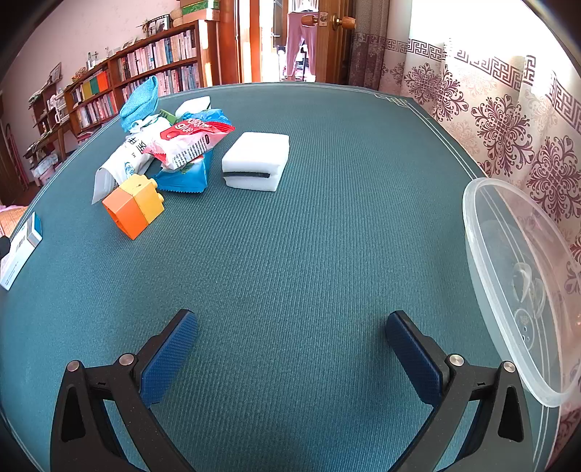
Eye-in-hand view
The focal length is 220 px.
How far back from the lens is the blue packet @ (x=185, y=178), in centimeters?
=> 16.6
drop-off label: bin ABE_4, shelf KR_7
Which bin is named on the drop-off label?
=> Bin ABE_4
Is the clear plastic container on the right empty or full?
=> The clear plastic container looks empty.
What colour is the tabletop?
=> The tabletop is a dark teal colour.
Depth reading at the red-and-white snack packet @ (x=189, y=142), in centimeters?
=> 14.9
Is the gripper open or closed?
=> It is open.
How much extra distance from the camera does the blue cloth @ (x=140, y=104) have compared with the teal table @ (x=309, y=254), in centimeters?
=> 2.8
